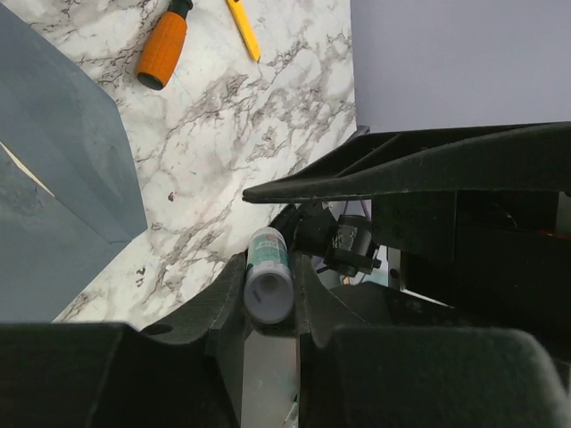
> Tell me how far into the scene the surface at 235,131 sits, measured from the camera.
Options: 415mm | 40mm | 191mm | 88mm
415mm
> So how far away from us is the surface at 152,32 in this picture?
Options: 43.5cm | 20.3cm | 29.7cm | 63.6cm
29.7cm
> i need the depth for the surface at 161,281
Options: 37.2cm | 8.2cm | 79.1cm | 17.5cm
37.2cm
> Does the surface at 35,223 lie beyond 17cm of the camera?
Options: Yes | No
Yes
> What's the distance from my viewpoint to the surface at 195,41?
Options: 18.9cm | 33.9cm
33.9cm
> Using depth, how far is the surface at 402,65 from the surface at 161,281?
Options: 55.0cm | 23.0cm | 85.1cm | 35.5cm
55.0cm
